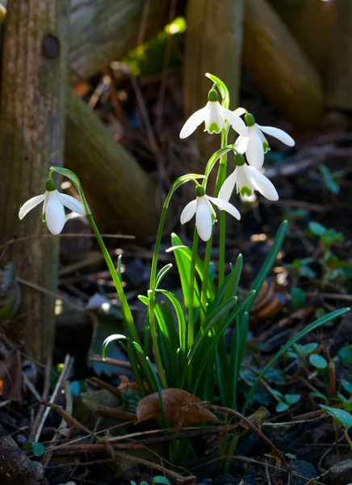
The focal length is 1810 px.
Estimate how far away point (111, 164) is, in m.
1.341
